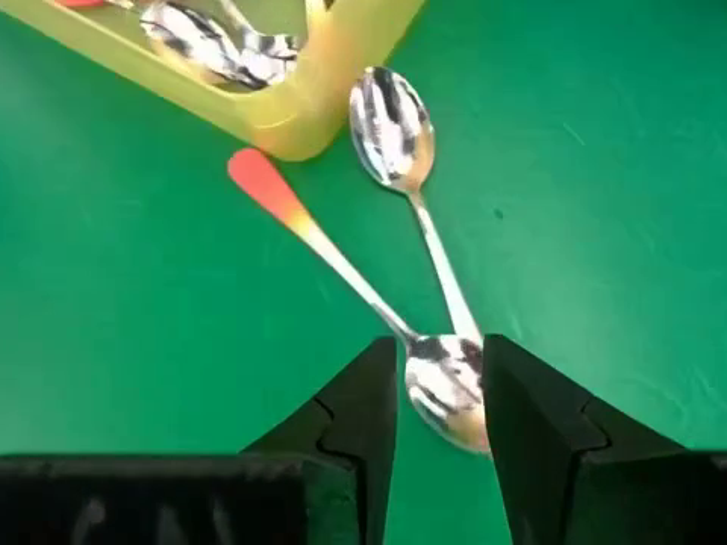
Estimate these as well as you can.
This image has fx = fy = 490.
The gripper must shift which way to line up with the spoon bowl at (446, 385), left or right?
=> Right, judging by the image.
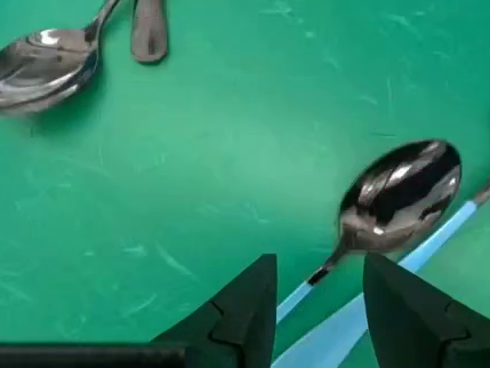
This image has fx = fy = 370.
The gripper must shift which way to line up with the teal-handled spoon at (400, 197), left or right?
=> Right, judging by the image.
